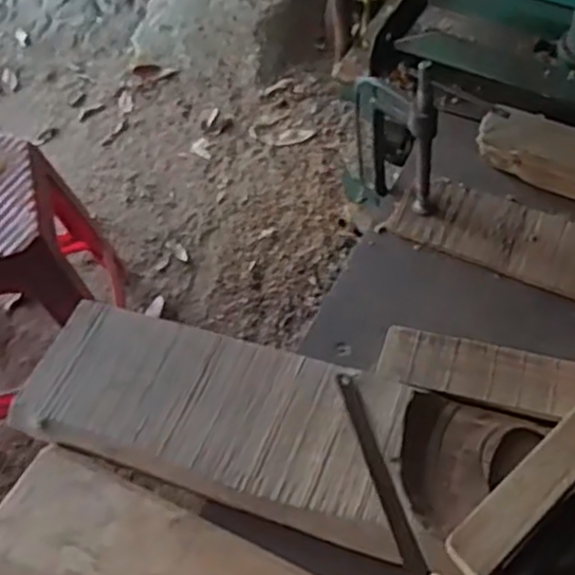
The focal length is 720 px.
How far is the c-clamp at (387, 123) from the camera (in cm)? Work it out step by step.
Opposite edges: (427, 62), (416, 213)
Physical size ~ 15.0 cm
Apparent size = sqrt((427 - 416)**2 + (213 - 62)**2) = 151 px
Depth = focal length * physical size / apparent size = 720 * 15.0 / 151 = 71.5 cm
